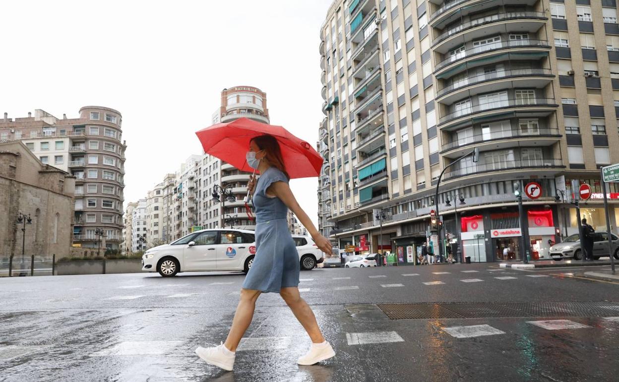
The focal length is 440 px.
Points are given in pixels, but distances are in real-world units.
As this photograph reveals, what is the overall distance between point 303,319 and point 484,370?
128cm

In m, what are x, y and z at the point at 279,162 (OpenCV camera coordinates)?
(-0.24, -0.22, 3.46)

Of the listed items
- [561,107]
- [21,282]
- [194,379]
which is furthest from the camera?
[561,107]

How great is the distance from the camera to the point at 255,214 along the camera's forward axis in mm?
3418

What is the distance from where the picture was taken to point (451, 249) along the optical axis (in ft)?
132

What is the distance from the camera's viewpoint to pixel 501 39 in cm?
3997

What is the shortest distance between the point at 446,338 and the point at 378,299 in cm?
325

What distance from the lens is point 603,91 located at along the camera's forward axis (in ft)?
133

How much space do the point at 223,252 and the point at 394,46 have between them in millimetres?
41110

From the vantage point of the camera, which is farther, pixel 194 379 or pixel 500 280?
pixel 500 280

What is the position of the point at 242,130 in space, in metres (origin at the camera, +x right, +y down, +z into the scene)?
(-0.53, -0.48, 3.48)

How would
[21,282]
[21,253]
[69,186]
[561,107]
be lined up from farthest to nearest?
1. [69,186]
2. [21,253]
3. [561,107]
4. [21,282]

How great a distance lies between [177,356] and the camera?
3381 mm

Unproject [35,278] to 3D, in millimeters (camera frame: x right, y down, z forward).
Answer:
(-11300, 3596, 18094)

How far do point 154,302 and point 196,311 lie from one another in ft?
5.05

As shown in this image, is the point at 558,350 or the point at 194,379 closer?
the point at 194,379

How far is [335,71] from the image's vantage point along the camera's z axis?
6544 cm

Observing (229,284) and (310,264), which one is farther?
(310,264)

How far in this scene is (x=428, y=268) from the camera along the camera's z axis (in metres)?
18.2

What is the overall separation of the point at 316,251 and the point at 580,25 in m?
39.4

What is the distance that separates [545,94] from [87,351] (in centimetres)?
4426

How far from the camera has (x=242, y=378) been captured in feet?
9.13

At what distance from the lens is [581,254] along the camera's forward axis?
19.8 m
